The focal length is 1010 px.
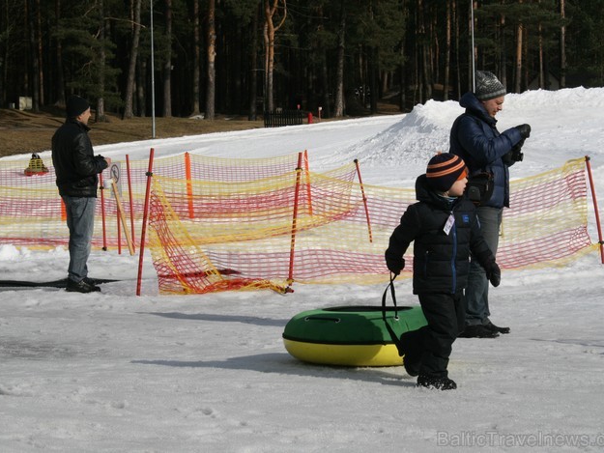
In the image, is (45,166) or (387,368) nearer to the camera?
(387,368)

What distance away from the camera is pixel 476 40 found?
61171 millimetres

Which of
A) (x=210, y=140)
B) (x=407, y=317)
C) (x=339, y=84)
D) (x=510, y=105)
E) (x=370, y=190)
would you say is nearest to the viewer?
(x=407, y=317)

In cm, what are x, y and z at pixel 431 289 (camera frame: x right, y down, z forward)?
(78, 38, 608)

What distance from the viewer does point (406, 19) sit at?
7889cm

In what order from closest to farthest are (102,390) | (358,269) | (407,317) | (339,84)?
(102,390) → (407,317) → (358,269) → (339,84)

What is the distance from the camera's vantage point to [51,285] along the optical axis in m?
11.9

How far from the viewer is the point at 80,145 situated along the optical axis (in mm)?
11074

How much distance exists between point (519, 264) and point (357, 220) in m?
4.55

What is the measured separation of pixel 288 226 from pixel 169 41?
4352cm

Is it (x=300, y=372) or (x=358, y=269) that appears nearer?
(x=300, y=372)

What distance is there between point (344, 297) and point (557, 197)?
7.91 meters

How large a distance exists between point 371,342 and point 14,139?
1604 inches

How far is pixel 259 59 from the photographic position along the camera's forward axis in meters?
73.4

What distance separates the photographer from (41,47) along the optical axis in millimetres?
67623

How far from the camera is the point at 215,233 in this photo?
1569 centimetres

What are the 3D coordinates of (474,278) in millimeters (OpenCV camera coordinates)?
(1378, 418, 8075)

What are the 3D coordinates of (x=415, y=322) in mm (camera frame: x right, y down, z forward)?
(762, 645, 6799)

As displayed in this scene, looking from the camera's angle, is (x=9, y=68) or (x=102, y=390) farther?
(x=9, y=68)

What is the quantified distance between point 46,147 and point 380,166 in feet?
70.5

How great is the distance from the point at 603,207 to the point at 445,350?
41.2 feet

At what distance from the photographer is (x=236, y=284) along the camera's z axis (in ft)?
37.5

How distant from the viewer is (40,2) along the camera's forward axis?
2497 inches
